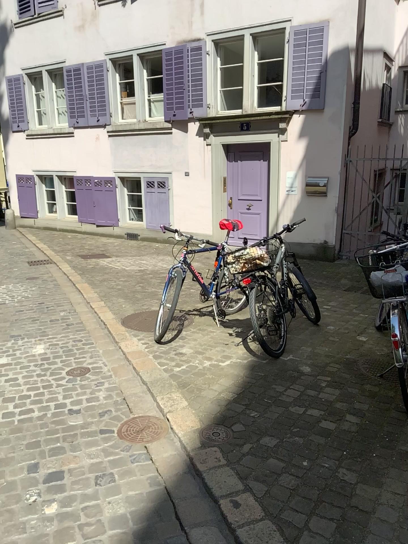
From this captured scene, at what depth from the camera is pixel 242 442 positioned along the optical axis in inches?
96.1

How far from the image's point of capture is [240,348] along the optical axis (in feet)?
12.3

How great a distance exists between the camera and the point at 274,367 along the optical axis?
343 centimetres

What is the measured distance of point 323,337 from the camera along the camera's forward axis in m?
4.16

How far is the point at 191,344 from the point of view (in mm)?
3832

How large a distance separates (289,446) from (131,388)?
1.19 m

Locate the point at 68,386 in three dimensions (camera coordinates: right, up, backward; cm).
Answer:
(-96, -82, -319)

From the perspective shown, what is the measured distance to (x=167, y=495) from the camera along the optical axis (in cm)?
210

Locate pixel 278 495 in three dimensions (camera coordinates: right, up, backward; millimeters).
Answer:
(328, -1004, -2031)

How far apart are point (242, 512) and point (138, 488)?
1.70 feet

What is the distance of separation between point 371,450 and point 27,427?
76.7 inches

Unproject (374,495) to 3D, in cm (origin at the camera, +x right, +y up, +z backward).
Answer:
(76, -102, -206)

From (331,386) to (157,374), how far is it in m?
1.23

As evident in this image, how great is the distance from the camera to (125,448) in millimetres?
2457

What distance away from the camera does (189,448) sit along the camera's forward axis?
2.43m

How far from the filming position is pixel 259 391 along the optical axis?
9.94ft
